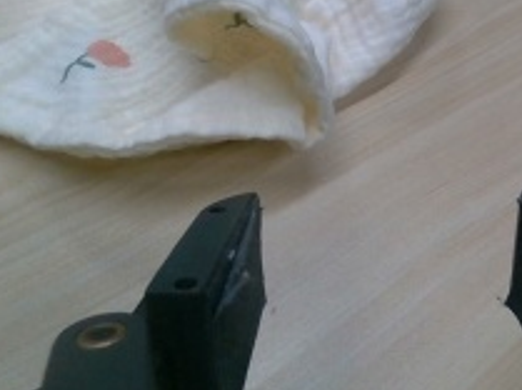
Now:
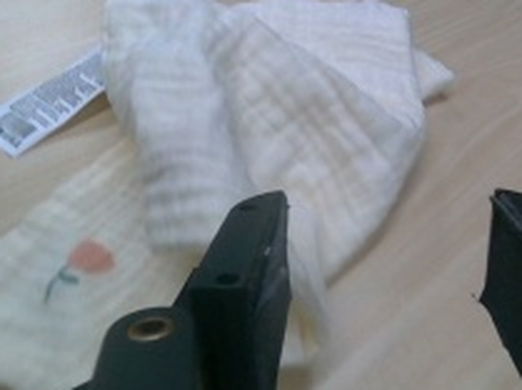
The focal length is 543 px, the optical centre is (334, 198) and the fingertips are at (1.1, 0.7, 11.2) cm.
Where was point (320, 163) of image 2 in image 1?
out of view
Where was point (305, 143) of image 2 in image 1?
out of view
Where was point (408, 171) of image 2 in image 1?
[425, 14]
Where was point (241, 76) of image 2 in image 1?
out of view
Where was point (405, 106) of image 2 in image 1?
out of view
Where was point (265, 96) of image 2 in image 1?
out of view
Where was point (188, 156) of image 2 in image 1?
out of view
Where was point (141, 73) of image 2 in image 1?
out of view
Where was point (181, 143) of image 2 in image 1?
out of view
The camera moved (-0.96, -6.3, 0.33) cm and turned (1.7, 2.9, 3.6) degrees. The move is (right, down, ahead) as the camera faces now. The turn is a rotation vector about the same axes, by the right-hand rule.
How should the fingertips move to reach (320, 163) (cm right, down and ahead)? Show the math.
In image 1: out of view, so can't triangulate
Depth ≈ 23.7 cm
Right of the camera = (x - centre x) · depth / focal length = (320 - 334) · 23.7 / 543 = -0.6 cm
Down from the camera = (y - centre y) · depth / focal length = (163 - 198) · 23.7 / 543 = -1.5 cm
From the fingertips = (right, down, depth) - fingertips = (-0.6, -1.5, 23.7) - (1.1, 0.7, 11.2) = (-1.7, -2.2, 12.5) cm
Between the fingers? no
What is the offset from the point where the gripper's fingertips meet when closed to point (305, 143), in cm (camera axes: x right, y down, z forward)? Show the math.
In image 1: out of view, so can't triangulate
Depth ≈ 23.3 cm
Right of the camera = (x - centre x) · depth / focal length = (305 - 334) · 23.3 / 543 = -1.2 cm
Down from the camera = (y - centre y) · depth / focal length = (143 - 198) · 23.3 / 543 = -2.4 cm
From the fingertips = (right, down, depth) - fingertips = (-1.2, -2.4, 23.3) - (1.1, 0.7, 11.2) = (-2.3, -3.1, 12.1) cm
Between the fingers? no
